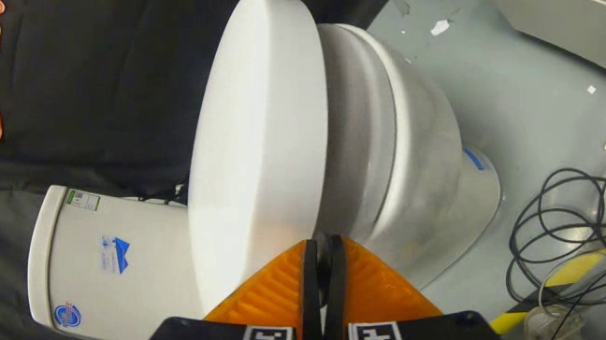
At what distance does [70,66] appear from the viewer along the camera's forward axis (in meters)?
0.700

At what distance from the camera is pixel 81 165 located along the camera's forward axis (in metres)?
1.038

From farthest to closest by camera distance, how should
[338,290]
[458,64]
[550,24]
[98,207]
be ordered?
[458,64]
[98,207]
[550,24]
[338,290]

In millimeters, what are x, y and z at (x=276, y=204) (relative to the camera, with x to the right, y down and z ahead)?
(-13, 19, 147)

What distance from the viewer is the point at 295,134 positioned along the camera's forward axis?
0.145 meters

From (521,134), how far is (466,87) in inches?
7.02

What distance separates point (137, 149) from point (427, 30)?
1113mm

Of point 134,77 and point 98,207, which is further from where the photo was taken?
point 134,77

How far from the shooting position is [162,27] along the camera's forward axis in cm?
72.8

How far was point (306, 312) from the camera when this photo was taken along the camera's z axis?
93 mm

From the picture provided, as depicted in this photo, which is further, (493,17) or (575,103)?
(493,17)

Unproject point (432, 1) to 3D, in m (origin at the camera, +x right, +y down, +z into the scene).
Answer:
(0.343, -0.501, 0.639)

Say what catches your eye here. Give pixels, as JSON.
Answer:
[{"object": "toilet lid", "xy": [252, 138]}, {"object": "bowl", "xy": [406, 147]}]

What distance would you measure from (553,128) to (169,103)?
1.082 meters

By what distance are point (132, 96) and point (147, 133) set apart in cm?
19.3

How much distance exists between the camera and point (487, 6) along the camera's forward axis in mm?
506

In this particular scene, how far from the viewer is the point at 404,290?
0.103 m

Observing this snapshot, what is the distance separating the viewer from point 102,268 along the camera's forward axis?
0.416m
